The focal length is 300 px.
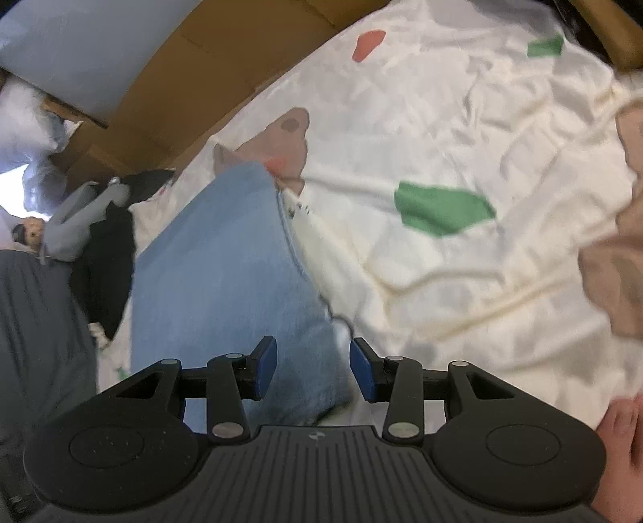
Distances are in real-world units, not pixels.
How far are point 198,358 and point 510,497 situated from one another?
0.249 m

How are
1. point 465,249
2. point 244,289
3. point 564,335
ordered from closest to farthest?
point 564,335, point 465,249, point 244,289

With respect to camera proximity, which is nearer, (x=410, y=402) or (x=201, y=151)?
(x=410, y=402)

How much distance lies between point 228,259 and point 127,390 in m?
0.207

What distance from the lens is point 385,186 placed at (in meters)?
0.237

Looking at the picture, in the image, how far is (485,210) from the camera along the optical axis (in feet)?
0.604

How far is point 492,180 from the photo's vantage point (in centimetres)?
18.6

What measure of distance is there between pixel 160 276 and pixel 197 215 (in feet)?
0.277

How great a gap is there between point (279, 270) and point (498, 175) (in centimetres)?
18.3

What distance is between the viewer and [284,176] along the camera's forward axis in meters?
0.322

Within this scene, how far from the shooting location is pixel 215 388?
0.075 meters

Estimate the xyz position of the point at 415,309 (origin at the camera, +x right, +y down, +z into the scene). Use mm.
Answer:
(67, 23, 197)

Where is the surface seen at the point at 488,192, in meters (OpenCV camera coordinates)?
(0.123, -0.061, 0.186)

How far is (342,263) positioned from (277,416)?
0.129 meters

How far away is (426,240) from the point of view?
205mm

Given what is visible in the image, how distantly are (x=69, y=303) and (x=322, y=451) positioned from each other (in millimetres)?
767

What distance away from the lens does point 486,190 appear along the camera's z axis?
0.614 feet

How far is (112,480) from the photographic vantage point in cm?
3.5

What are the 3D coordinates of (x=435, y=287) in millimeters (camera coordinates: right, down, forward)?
(80, 7, 192)

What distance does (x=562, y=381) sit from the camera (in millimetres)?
121

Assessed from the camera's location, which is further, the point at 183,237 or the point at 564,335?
the point at 183,237

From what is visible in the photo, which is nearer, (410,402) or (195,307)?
(410,402)

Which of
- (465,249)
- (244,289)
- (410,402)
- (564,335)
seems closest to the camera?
(410,402)
